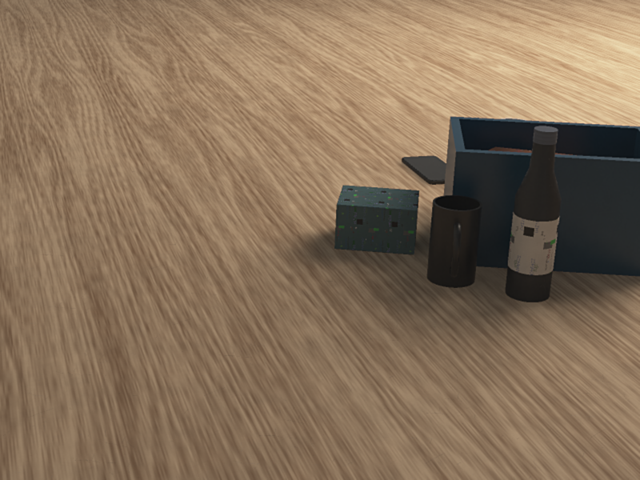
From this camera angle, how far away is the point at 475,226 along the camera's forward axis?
143.4 cm

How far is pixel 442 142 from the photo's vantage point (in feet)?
7.08

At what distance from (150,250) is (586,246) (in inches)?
24.69

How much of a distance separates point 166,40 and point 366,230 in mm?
1707

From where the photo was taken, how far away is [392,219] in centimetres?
154.9

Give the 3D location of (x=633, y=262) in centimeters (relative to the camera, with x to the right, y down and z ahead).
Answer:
(44.6, 3.1, 151.2)

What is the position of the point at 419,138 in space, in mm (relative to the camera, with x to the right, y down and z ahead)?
(205, -209, 2180)

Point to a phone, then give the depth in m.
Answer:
(427, 168), 1.952 m

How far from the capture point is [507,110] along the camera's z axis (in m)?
2.44

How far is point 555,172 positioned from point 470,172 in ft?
0.39

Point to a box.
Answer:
(377,219)

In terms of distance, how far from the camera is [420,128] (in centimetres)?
225.2

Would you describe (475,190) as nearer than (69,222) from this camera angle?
Yes

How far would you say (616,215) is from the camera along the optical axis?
1490 millimetres

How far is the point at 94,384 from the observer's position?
45.99 inches

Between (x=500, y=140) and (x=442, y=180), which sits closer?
(x=500, y=140)

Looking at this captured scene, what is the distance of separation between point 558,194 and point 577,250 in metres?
0.16

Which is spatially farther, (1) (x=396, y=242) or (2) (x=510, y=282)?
(1) (x=396, y=242)

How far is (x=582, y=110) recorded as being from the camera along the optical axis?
2.46 m
